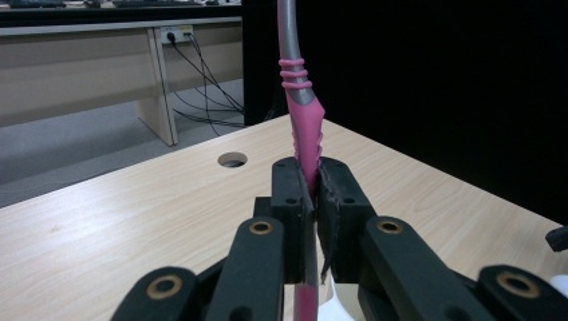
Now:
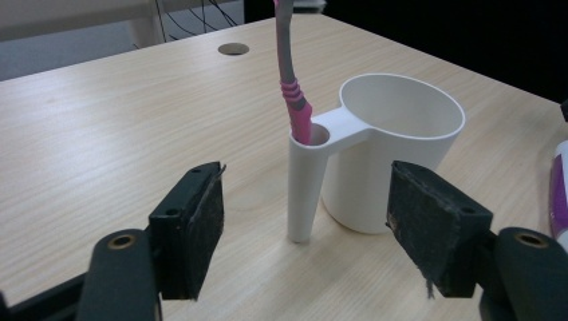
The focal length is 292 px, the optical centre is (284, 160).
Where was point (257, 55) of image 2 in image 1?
[255, 166]
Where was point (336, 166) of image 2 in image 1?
out of view
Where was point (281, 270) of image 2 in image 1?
out of view
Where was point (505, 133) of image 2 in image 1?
[497, 257]
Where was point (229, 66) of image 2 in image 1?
[228, 181]
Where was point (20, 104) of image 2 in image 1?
[24, 235]
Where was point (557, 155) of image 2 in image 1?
hidden
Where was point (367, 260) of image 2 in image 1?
out of view
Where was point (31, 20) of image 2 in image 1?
[46, 105]
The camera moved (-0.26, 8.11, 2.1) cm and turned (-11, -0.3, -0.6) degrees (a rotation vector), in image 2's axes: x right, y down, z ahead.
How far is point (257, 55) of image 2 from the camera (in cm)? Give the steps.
Same point in image 1: (255, 166)
Lens distortion: small
Corrected for the turn = (255, 166) rotated by (11, 0.3, 0.6) degrees = (256, 109)
Shift in y = 109 - 55 = 54 px
Pixels from centre = 109 - 160 = -51 px
Depth = (focal length * move down - pixels from centre * move ahead) / shift = (292 * 8.11 - (-51) * 2.1) / 54 = (2368.12 - (-107.1)) / 54 = 2475.22 / 54 = 45.8 cm
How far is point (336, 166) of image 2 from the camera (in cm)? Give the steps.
Same point in image 1: out of view, so can't triangulate
Depth ~ 19.5 cm
